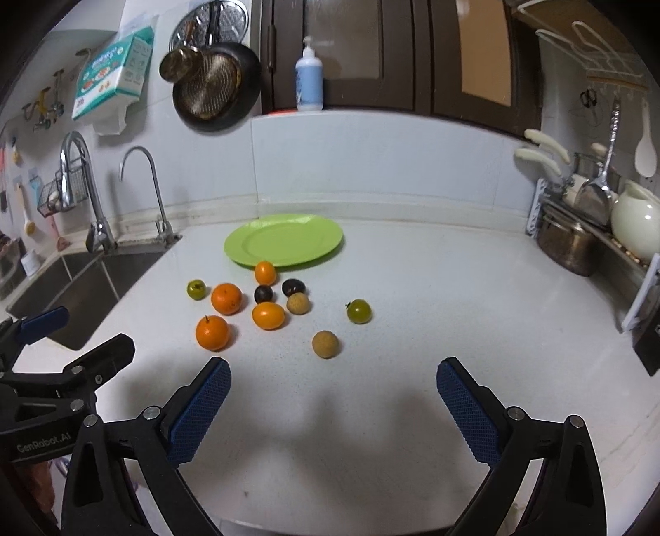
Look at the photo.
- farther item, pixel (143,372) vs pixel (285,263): pixel (285,263)
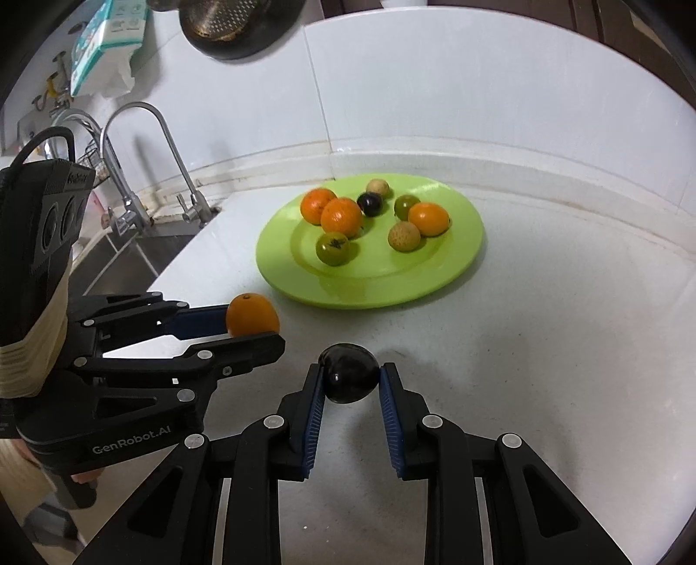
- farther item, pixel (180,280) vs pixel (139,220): pixel (139,220)
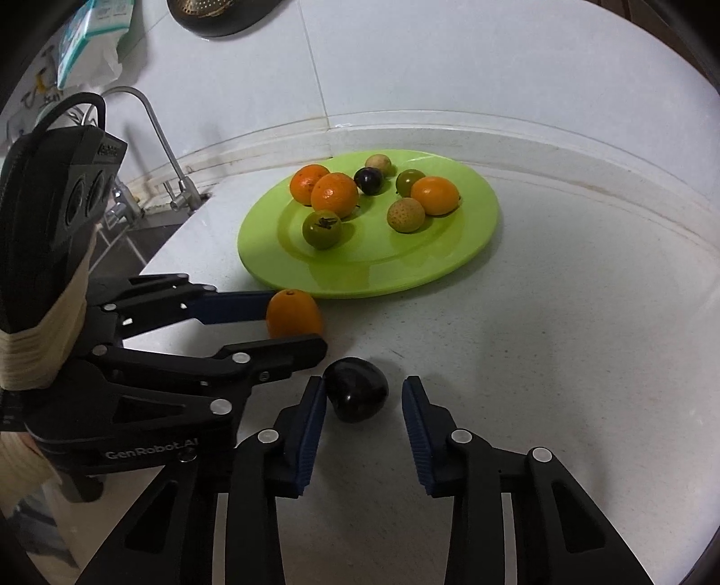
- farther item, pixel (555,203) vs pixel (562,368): pixel (555,203)
